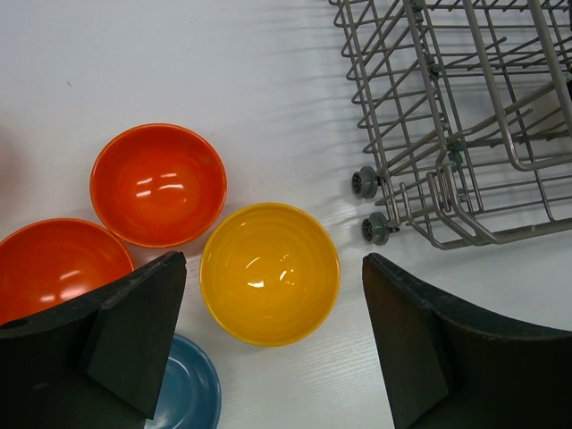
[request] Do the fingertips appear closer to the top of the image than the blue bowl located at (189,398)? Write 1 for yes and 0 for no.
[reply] 1.
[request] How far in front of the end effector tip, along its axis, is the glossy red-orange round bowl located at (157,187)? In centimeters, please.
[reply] Around 14 centimeters to go.
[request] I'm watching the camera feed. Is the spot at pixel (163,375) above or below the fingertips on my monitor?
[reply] The spot at pixel (163,375) appears below the fingertips in the 2D image.
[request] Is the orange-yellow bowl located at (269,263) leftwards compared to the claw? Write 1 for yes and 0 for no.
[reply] 1
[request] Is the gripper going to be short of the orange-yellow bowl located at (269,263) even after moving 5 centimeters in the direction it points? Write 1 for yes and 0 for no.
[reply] 1
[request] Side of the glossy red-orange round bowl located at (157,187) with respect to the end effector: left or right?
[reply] Left!
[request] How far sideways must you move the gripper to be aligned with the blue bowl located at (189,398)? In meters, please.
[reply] Maybe 0.08 meters to the left.
